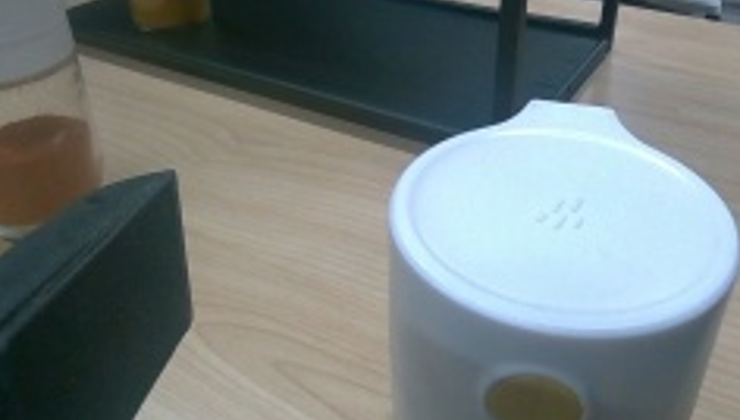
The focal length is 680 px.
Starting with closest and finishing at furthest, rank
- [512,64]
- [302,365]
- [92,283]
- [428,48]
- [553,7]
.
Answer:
1. [92,283]
2. [302,365]
3. [512,64]
4. [428,48]
5. [553,7]

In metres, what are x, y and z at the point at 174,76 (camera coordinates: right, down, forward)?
(-0.146, -0.101, 0.524)

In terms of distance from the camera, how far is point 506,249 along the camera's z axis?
0.118m

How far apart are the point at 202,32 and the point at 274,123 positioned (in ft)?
0.509

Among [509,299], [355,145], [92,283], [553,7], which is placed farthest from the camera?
[553,7]

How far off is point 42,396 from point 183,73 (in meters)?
0.486

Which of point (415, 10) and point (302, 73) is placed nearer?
point (302, 73)

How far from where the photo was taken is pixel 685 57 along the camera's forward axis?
525mm

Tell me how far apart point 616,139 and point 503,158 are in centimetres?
2.6

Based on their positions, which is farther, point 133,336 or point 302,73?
point 302,73

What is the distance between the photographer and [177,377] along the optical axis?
0.283m

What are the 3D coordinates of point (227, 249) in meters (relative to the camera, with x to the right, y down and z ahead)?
(-0.069, 0.018, 0.347)

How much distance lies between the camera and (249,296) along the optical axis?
32.0cm

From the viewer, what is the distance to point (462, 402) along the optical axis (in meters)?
0.119

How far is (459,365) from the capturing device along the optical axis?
4.55 inches

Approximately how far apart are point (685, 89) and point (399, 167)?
233 mm

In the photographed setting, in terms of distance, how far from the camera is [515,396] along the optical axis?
11.1 centimetres

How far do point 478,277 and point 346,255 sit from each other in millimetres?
228

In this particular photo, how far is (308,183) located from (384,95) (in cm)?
9.9

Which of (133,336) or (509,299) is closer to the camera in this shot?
(133,336)

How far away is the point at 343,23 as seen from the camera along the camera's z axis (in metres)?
0.572

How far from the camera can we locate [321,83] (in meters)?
0.475

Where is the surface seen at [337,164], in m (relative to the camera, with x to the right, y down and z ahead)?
(-0.019, -0.028, 0.410)
